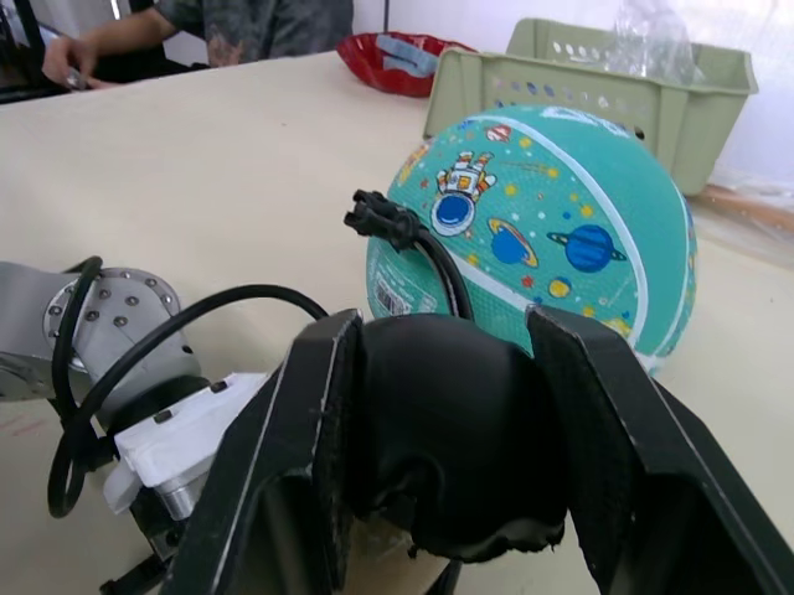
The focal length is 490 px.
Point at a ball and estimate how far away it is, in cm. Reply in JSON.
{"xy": [552, 210], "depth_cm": 20.4}
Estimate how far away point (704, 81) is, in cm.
50.5
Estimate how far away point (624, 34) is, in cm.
56.6
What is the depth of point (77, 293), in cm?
21.8
